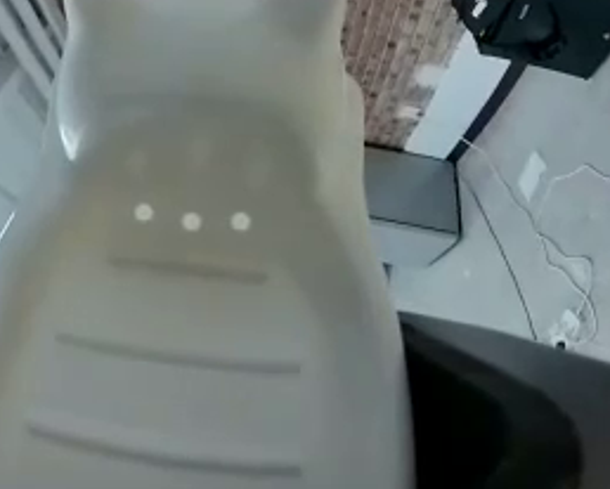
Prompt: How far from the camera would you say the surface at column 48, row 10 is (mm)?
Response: About 1350 mm from the camera.

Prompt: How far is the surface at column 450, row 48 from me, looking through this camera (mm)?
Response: Its depth is about 1699 mm.

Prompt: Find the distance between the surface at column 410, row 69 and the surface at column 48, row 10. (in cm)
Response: My estimate is 210 cm.

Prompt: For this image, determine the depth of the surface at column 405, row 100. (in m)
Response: That's 2.08 m.

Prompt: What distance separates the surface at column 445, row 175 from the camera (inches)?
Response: Around 97 in.

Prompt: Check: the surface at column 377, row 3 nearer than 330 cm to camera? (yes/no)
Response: yes

